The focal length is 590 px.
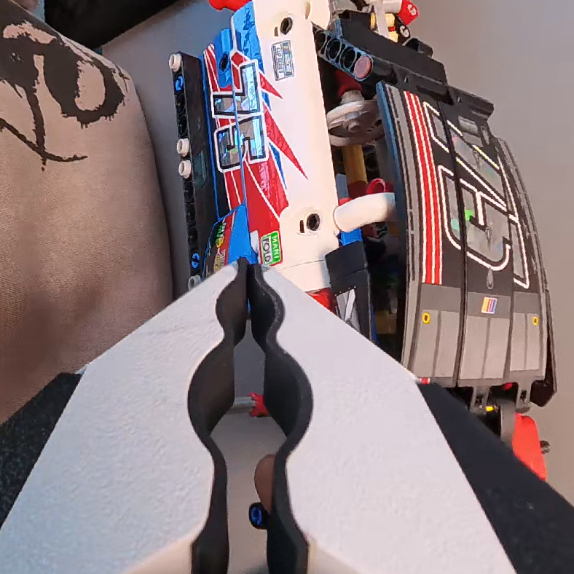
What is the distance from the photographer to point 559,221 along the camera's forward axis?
242 mm

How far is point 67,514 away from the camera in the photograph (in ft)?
0.229

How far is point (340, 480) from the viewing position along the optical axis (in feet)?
0.252

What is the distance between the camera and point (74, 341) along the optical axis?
0.292 m

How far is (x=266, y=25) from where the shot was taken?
0.612 ft

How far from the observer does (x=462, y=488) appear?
0.077 m

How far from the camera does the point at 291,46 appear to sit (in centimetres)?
18.2

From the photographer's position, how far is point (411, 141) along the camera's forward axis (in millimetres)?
162
